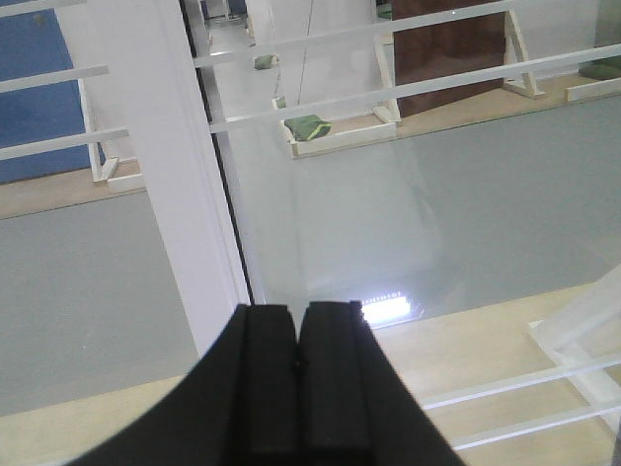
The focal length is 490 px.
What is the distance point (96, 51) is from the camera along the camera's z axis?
454mm

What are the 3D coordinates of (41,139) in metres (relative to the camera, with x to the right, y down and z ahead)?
(-0.276, -0.096, 0.496)

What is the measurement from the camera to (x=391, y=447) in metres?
0.07

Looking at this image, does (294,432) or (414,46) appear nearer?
(294,432)

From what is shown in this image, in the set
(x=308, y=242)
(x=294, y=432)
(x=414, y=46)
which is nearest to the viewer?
(x=294, y=432)

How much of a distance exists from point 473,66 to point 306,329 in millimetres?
477

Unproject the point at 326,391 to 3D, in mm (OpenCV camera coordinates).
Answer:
(3, 27, 85)

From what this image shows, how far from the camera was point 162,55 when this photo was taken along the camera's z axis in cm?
44.4

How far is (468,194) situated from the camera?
23.16 inches

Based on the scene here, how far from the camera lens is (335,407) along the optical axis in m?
0.08

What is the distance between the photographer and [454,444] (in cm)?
89.9

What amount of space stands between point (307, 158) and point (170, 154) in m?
0.15

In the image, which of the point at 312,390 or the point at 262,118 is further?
the point at 262,118

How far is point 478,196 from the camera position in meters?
0.59

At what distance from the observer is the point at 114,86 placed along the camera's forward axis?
0.46m

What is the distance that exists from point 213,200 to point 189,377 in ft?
1.45

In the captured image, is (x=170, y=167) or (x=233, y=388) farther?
(x=170, y=167)

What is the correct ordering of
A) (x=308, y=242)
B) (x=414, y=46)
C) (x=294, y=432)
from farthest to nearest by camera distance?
(x=308, y=242) > (x=414, y=46) > (x=294, y=432)

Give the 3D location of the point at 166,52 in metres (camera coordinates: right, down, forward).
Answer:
(-0.133, -0.167, 0.443)

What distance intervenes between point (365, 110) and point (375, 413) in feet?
1.51

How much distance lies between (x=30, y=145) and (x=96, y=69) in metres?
0.11

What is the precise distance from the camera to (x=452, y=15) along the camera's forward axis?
18.75 inches

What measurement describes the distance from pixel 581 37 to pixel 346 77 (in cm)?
25.0
